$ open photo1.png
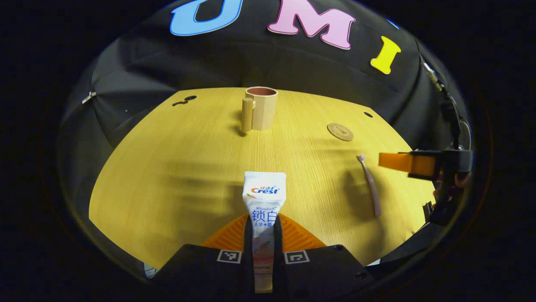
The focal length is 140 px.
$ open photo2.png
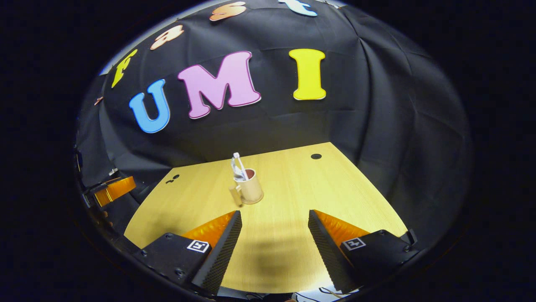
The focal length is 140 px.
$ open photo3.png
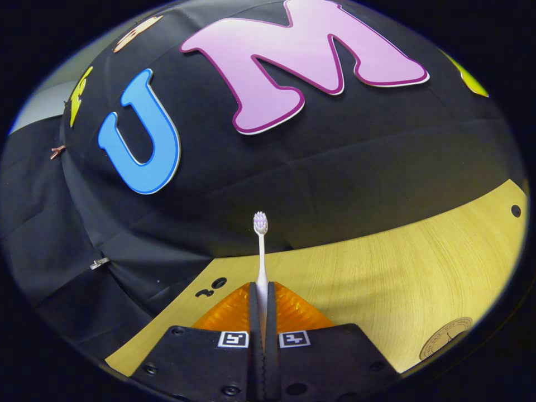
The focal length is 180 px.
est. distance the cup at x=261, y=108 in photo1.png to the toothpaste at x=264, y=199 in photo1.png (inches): 8.9
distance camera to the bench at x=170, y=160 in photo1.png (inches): 9.4
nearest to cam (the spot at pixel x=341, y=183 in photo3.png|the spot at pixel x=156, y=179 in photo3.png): spot at pixel x=341, y=183 in photo3.png
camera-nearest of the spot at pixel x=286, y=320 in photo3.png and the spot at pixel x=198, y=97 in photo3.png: spot at pixel x=286, y=320 in photo3.png
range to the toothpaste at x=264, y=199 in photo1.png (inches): 5.2
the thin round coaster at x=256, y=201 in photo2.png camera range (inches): 17.5
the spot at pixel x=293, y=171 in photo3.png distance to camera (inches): 12.1
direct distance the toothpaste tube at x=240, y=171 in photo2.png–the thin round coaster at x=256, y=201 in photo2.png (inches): 5.3
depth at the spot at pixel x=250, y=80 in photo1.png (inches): 20.5
